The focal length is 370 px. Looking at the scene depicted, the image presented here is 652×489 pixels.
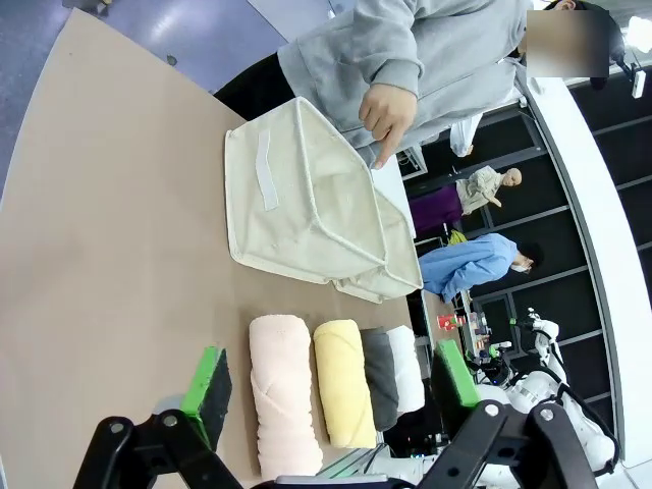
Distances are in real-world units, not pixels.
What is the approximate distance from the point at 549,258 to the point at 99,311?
4537mm

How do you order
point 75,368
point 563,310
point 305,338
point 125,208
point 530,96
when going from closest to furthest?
point 75,368 → point 125,208 → point 305,338 → point 563,310 → point 530,96

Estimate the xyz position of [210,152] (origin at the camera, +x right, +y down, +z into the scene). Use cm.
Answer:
(-16.6, -14.1, 50.4)

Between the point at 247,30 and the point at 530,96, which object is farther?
the point at 530,96

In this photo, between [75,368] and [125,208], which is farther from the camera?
[125,208]

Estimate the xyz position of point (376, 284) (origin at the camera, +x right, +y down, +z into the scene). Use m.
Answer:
(0.108, 0.074, 0.782)

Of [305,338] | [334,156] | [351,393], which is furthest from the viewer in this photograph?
[334,156]

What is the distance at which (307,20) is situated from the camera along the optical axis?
2917 mm

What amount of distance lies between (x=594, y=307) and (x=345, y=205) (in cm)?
408.9

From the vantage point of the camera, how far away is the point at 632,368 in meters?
2.85

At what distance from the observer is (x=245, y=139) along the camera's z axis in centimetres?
51.7

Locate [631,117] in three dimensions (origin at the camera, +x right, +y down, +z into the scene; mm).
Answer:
(3823, -1658, 3258)

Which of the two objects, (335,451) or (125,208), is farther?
(335,451)

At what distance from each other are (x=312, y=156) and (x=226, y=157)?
0.626ft

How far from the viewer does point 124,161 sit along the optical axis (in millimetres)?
357

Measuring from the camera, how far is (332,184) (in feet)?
2.46

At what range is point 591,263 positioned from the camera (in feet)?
11.37

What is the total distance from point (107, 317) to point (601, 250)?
448.0cm

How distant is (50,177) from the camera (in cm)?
26.7

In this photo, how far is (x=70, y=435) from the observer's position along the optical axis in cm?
22.0

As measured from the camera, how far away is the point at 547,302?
370.2 cm

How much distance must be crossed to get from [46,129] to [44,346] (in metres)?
0.20

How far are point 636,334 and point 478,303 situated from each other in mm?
1990
